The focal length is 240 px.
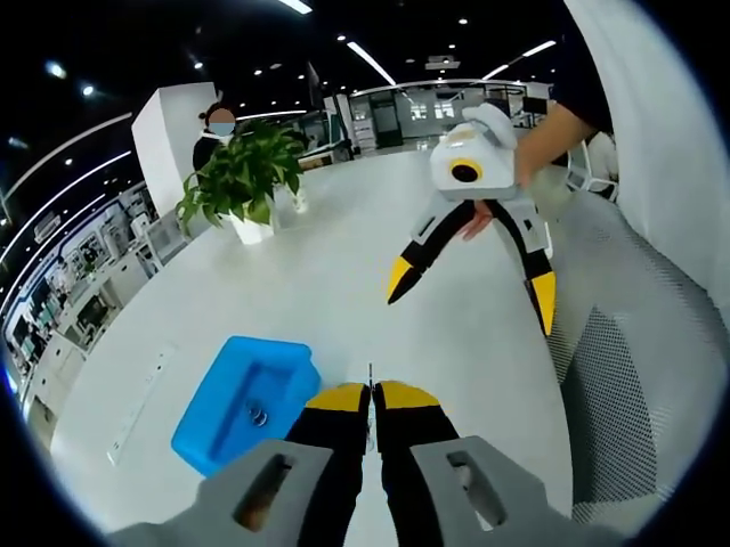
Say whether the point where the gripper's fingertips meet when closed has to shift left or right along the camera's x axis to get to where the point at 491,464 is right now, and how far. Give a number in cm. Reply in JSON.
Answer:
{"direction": "right", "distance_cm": 2.8}

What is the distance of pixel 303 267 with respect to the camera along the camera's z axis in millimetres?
465

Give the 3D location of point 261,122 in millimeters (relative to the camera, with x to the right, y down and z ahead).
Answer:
(-281, -395, 489)

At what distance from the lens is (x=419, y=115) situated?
4.794 meters

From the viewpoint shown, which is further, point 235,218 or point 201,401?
point 235,218

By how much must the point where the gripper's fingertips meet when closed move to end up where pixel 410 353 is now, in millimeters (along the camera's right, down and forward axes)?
(41, 30, 140)

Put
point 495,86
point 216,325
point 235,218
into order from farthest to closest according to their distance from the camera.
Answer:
1. point 495,86
2. point 235,218
3. point 216,325

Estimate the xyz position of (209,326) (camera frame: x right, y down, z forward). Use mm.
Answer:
(-295, 96, 365)

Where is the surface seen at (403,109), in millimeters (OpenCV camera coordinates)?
(800, -3932, 4751)

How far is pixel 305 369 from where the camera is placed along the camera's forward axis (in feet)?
0.707

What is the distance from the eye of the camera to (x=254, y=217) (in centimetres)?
53.1

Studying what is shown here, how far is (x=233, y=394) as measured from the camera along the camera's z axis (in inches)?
9.12

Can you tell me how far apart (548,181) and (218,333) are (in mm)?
4231

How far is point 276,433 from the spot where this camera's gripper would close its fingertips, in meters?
0.118

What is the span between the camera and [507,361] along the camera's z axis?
0.213 meters

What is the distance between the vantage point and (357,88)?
4440mm

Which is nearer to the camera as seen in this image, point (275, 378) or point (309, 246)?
point (275, 378)

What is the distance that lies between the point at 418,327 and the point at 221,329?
0.321m

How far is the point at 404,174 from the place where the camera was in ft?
3.047

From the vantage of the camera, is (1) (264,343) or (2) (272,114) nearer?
(1) (264,343)

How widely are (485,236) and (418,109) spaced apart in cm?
584.5

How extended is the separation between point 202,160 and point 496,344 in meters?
1.618

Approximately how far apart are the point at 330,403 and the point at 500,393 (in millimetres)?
185

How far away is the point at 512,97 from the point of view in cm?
384.7

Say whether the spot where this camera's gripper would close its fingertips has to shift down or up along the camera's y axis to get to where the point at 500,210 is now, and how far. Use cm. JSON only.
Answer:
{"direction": "up", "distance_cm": 11.9}

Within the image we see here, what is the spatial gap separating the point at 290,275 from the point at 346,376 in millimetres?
265

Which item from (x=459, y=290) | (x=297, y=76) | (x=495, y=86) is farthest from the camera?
(x=495, y=86)
